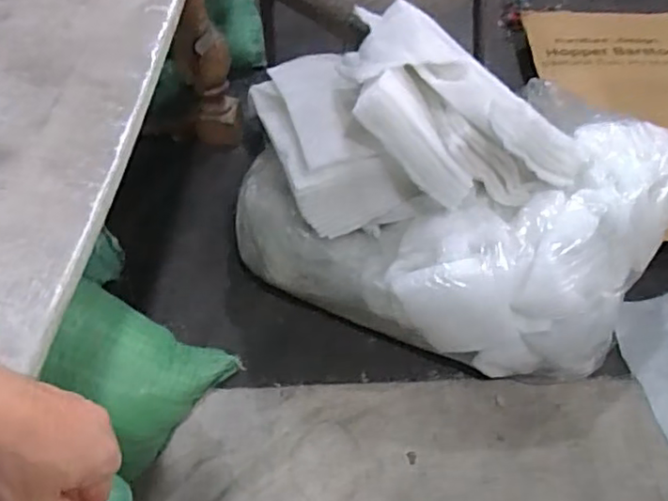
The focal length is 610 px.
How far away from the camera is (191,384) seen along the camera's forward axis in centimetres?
115.0

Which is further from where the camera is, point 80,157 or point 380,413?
point 380,413

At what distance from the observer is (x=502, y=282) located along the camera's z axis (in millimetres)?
1136

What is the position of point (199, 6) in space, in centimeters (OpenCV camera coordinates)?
(-34.8, -63.5, 162.0)

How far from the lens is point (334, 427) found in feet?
4.263

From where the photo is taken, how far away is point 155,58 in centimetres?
89.9

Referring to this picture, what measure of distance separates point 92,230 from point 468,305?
2.369 ft

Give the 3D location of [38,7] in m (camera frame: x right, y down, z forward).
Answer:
(-0.441, -0.364, 0.940)

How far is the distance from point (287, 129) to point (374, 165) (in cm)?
23.1

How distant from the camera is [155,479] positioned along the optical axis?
1.262 metres

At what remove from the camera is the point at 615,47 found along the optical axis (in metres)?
1.868

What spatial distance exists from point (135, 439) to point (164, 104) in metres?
1.079

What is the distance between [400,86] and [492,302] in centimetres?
43.9

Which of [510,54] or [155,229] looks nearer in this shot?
[155,229]

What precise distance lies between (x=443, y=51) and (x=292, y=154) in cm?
35.6

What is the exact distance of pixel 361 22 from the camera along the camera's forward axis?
1.403m

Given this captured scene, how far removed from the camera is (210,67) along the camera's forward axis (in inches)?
67.97

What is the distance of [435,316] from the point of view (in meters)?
1.207

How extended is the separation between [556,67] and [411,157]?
995mm

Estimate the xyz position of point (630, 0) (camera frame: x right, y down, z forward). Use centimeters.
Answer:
(114.9, -96.6, 234.6)

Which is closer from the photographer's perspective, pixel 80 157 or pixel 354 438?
pixel 80 157

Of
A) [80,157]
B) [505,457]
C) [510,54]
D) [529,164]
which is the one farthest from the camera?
[510,54]

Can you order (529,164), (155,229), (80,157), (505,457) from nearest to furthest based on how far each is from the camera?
(80,157), (529,164), (505,457), (155,229)
